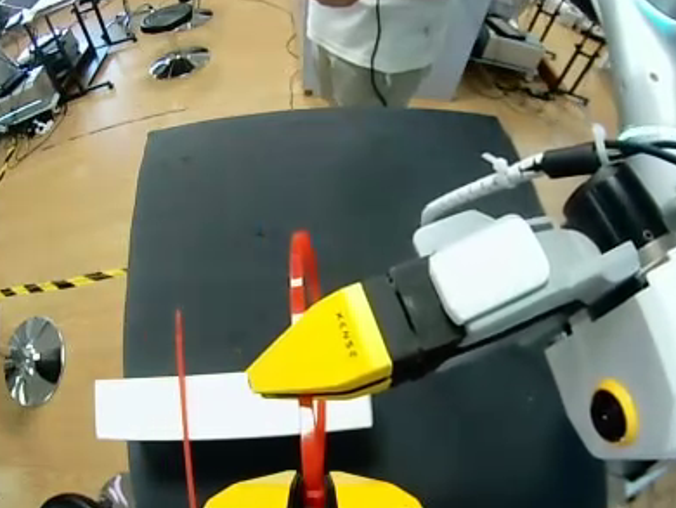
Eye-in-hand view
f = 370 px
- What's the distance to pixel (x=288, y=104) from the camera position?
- 1760 mm
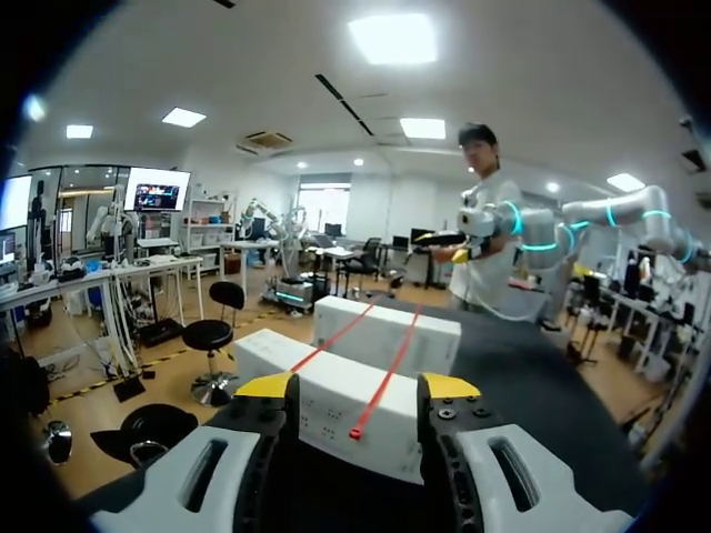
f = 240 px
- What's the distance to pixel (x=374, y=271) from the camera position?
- 3381 mm
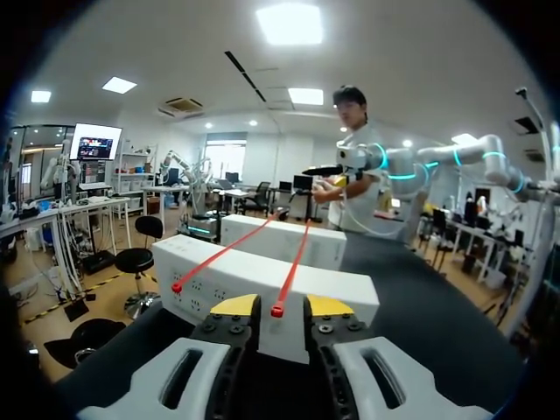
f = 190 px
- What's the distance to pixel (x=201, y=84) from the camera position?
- 2377 mm
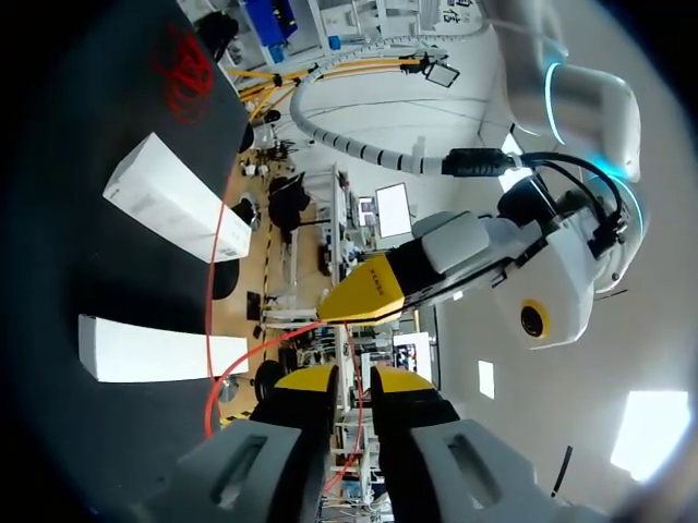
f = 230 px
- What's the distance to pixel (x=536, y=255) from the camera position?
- 99 mm
